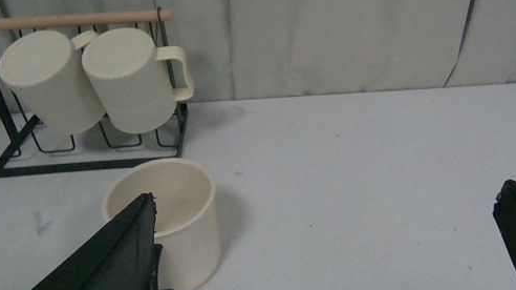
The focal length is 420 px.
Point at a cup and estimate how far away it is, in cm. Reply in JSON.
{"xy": [183, 186], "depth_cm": 40.6}
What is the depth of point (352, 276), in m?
0.382
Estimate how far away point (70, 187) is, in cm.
49.3
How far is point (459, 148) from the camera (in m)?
0.550
